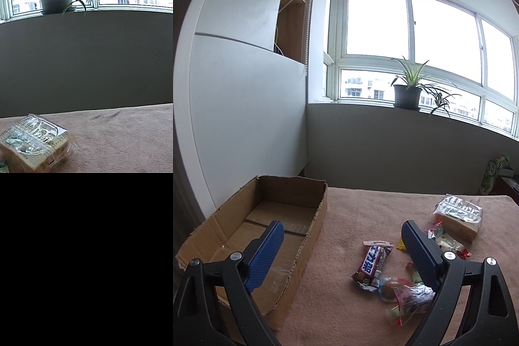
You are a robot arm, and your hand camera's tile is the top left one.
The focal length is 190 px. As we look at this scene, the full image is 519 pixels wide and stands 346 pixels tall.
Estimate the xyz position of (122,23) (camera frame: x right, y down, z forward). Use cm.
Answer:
(14.6, -26.2, 73.6)

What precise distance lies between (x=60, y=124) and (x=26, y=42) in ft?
1.69

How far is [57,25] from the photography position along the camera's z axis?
73.1 centimetres

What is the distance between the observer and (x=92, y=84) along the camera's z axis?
0.84m

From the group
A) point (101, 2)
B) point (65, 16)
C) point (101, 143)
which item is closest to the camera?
point (101, 143)

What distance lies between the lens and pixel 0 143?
0.26m

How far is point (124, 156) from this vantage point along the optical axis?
26.4 cm

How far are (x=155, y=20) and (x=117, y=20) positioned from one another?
167 millimetres

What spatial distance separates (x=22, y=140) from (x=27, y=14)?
1377 millimetres

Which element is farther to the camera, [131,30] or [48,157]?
[131,30]

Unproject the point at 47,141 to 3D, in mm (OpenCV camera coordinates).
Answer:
(-53, 74, 245)

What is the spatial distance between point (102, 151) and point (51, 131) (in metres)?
0.08

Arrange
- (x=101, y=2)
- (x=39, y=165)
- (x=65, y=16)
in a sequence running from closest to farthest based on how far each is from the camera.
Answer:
(x=39, y=165)
(x=65, y=16)
(x=101, y=2)

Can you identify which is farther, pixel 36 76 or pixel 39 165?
pixel 36 76

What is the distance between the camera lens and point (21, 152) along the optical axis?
236mm

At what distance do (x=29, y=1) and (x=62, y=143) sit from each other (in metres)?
1.45

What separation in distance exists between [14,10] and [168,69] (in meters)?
1.25

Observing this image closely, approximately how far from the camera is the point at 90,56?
78.7 cm

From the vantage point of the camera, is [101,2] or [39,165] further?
[101,2]

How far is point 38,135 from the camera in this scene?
10.23 inches

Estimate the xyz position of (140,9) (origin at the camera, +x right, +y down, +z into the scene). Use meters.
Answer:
(0.222, -0.321, 0.719)

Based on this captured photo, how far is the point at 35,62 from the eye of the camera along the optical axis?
78.6 cm

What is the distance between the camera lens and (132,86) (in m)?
0.85
